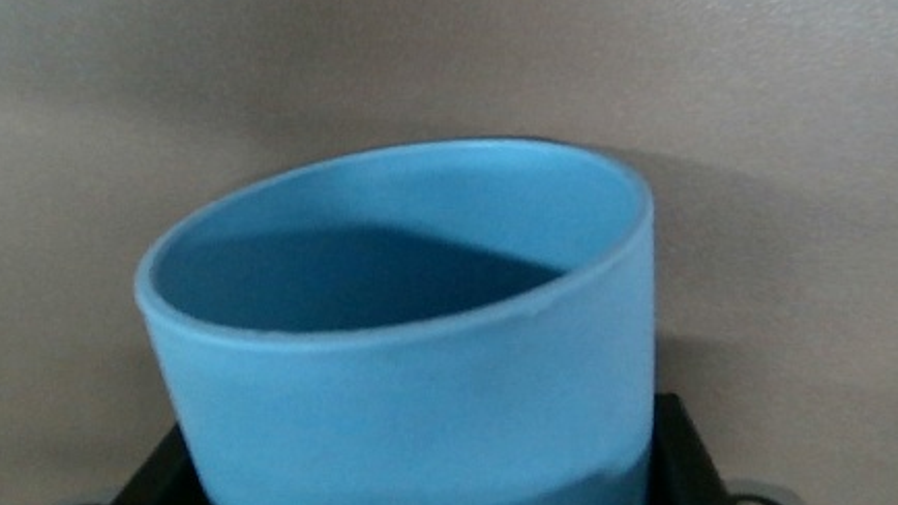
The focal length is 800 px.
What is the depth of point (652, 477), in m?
0.137
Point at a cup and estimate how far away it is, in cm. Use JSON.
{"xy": [402, 334], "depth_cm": 9.5}
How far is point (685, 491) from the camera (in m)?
0.121
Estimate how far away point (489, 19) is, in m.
0.145
